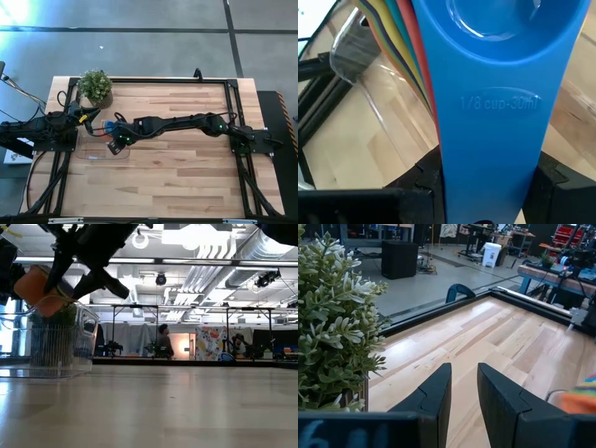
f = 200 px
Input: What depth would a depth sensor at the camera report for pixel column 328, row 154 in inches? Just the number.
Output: 14.7
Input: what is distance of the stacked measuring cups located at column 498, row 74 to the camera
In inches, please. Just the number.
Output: 2.3
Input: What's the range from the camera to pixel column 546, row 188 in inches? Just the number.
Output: 2.5
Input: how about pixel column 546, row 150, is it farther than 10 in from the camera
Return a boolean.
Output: False
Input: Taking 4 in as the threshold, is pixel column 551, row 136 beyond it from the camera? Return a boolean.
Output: True
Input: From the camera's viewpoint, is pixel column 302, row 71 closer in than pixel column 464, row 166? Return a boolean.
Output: False
